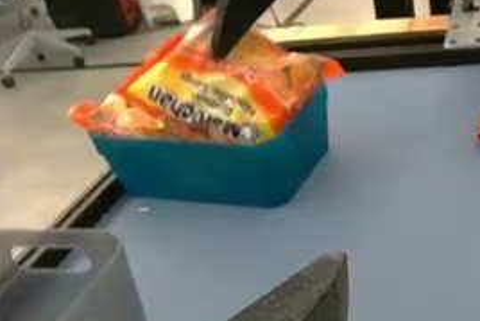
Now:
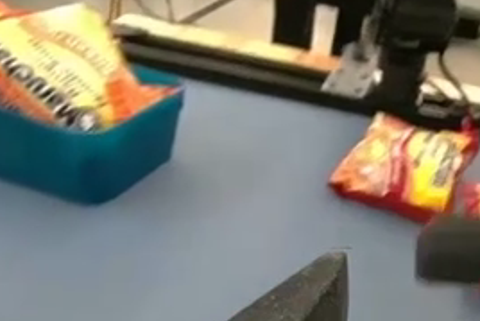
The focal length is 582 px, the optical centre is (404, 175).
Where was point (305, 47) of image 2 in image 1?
[409, 15]
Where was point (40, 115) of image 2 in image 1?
[214, 138]
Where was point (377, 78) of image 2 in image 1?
out of view
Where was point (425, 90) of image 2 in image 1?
out of view
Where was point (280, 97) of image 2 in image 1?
[406, 67]
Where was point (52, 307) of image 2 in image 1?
hidden
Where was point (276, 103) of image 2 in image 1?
[404, 73]
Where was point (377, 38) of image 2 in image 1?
out of view
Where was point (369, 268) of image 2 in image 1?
out of view
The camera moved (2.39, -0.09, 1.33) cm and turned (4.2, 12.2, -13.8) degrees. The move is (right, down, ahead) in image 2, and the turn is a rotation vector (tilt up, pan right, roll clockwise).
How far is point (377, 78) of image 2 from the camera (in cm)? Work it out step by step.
In image 1: out of view, so can't triangulate
Depth by eye ≈ 69.3 cm
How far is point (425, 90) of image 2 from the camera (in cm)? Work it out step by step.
In image 1: out of view, so can't triangulate
Depth by eye ≈ 70.9 cm
